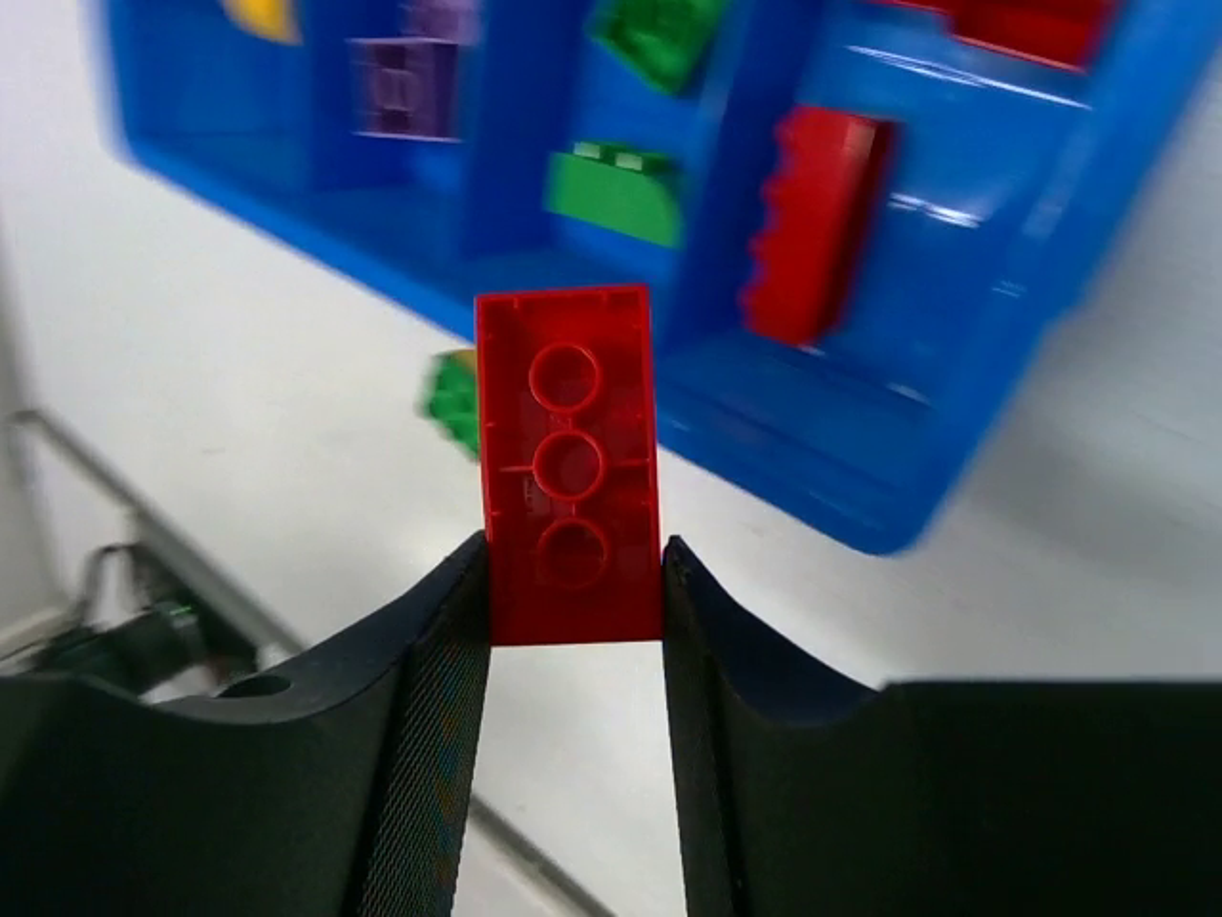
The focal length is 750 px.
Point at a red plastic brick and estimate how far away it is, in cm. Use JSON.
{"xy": [566, 363], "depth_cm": 13.0}
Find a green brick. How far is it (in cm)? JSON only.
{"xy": [631, 201], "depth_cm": 23.2}
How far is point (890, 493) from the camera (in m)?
0.177
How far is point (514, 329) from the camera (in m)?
0.132
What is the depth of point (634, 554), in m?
0.130
